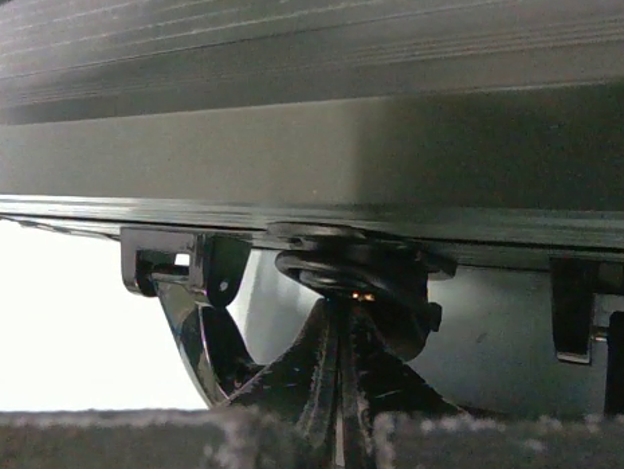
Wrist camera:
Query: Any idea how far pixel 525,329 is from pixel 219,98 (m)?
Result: 0.104 metres
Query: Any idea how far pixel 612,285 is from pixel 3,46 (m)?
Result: 0.126 metres
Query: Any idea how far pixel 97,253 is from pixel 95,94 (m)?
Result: 0.160 metres
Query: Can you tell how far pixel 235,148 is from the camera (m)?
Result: 0.084 metres
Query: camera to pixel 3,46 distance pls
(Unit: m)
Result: 0.118 metres
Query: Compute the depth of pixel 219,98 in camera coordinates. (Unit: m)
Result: 0.083 metres
